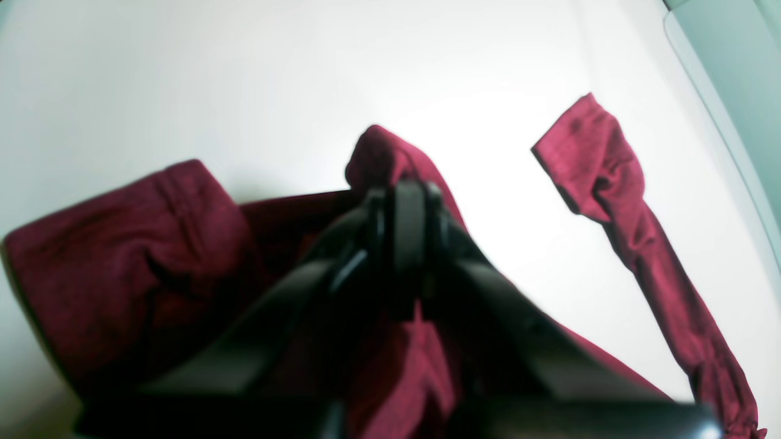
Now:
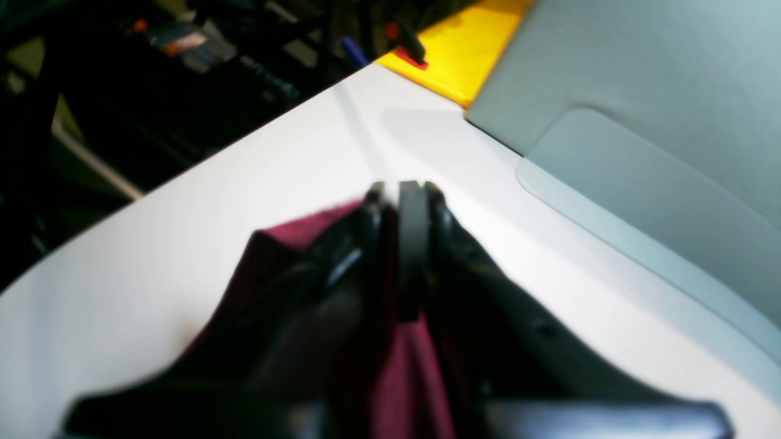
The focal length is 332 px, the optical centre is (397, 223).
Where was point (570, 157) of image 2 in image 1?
[720, 17]
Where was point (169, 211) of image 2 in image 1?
out of view
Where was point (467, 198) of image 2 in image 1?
[622, 20]
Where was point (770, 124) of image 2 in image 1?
out of view
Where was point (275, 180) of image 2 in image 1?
out of view
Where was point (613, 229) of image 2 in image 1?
[718, 105]
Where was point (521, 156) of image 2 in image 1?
[666, 4]
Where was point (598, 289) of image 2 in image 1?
[700, 145]
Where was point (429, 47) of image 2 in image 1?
out of view
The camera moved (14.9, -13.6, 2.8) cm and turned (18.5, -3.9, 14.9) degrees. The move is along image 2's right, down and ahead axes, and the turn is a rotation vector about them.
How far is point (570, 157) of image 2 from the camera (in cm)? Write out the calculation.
In image 1: (720, 17)
Lens distortion: too large to triangulate
Estimated depth ≈ 43.7 cm
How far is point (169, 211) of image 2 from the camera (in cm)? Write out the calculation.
In image 1: out of view, so can't triangulate
Estimated depth ≈ 28.3 cm
